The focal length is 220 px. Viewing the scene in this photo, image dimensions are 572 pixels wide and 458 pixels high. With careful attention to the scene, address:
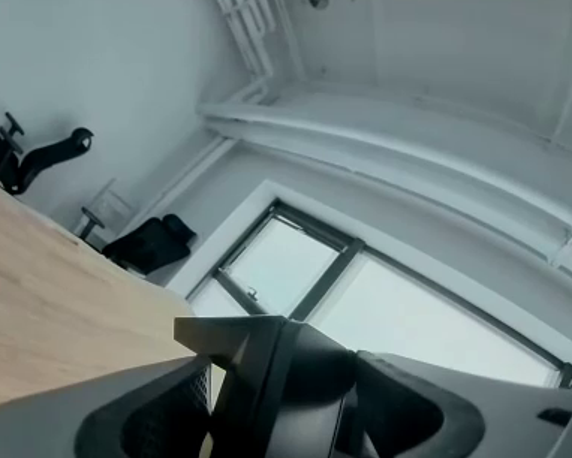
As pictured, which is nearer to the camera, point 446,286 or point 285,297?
point 446,286

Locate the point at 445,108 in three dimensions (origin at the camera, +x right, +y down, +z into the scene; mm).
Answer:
(1360, -1050, 1611)

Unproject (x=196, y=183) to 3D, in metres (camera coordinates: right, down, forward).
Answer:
(-0.951, -0.498, 2.323)

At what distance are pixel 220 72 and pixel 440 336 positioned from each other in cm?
316.9

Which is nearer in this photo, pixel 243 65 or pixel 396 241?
pixel 396 241

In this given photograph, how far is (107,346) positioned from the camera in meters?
0.408

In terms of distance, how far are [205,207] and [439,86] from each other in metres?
2.384

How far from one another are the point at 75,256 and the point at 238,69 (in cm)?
267.8

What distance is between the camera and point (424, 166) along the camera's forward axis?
111.5 centimetres

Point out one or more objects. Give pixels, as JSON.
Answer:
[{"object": "telephone", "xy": [271, 383]}]

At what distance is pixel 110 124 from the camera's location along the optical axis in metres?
1.714

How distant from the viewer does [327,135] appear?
1536 millimetres

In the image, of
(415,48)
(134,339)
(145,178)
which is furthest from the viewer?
(145,178)

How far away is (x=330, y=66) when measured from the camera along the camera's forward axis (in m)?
2.202

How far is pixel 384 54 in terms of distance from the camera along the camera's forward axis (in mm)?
1724

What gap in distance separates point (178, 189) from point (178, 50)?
1.438 m

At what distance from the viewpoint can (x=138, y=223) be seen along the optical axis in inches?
77.98

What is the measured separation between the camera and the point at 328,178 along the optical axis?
175.1 cm
